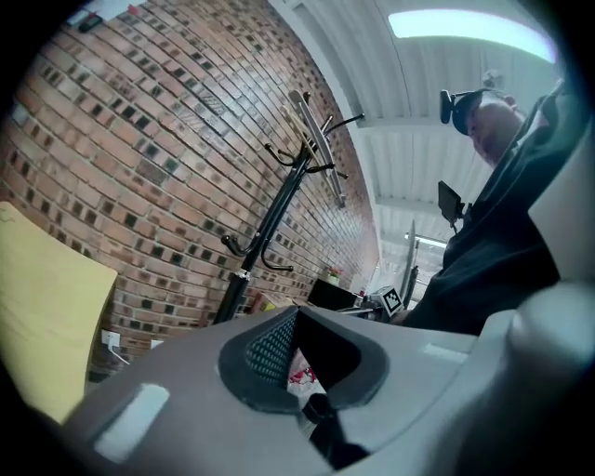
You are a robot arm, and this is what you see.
the rack at [269, 223] z-depth: 40.4 centimetres
the spot at [310, 257] z-depth: 113.2 centimetres
camera-to-spot at [348, 193] distance: 141.2 centimetres
distance between the rack at [269, 223] and the spot at [310, 257]: 78.0 centimetres
